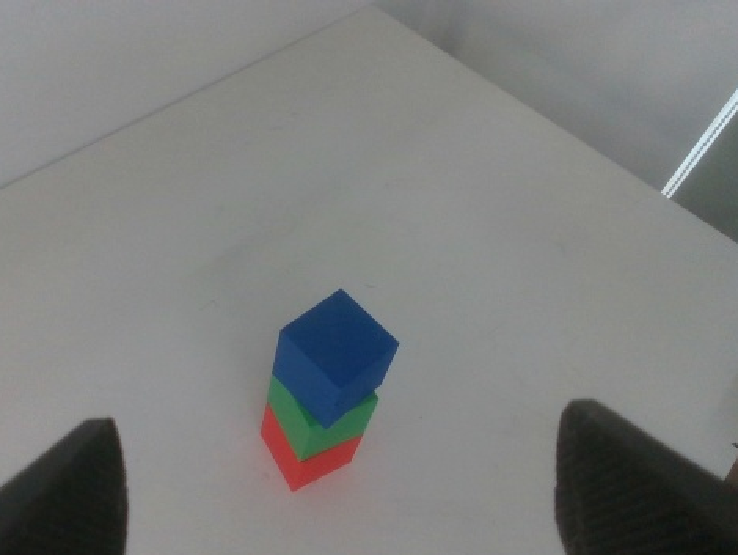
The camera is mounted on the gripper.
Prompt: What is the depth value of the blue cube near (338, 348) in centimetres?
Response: ~40.1 cm

